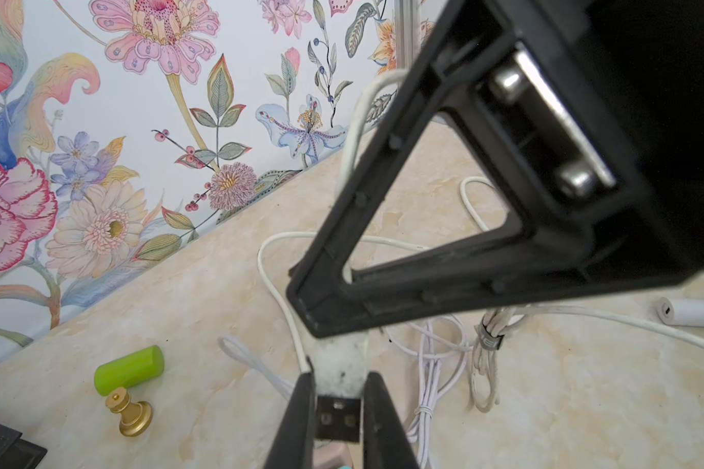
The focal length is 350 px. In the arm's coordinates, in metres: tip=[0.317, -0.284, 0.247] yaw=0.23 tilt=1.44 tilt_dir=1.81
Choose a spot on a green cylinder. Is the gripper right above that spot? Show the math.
Green cylinder: pixel (133, 369)
Spot straight below the gripper: (342, 393)
Gap right in the picture: about -0.242 m
Gap up in the picture: about 0.148 m
Picture right, in the arm's axes = (cos(yaw), sin(yaw)) = (cos(0.23), sin(0.23)) = (0.974, 0.228)
Picture up, in the arm's axes = (-sin(yaw), cos(yaw)) = (-0.228, 0.974)
Move = gap right * picture right + gap up * picture up = -0.242 * (0.974, 0.228) + 0.148 * (-0.228, 0.974) = (-0.269, 0.089) m
New position = tip + move = (0.317, -0.284) + (-0.269, 0.089) = (0.048, -0.195) m
Length of the move = sqrt((-0.269)^2 + 0.089^2) = 0.283 m
Lined up (within 0.02 m)? 0.283 >= 0.02, so no
